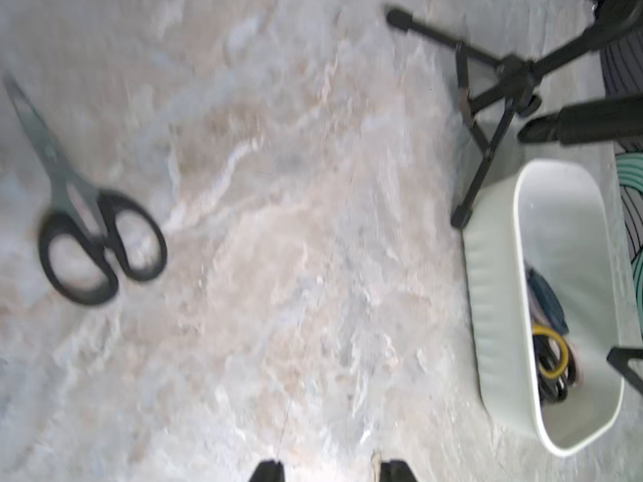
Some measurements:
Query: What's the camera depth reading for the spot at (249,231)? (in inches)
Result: Estimated at 9.8 inches.
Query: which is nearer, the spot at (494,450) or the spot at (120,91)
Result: The spot at (120,91) is closer to the camera.
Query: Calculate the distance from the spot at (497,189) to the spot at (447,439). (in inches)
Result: Looks like 8.5 inches.
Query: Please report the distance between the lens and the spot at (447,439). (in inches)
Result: 12.3 inches, roughly.
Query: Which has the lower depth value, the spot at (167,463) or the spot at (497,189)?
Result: I'd say the spot at (167,463).
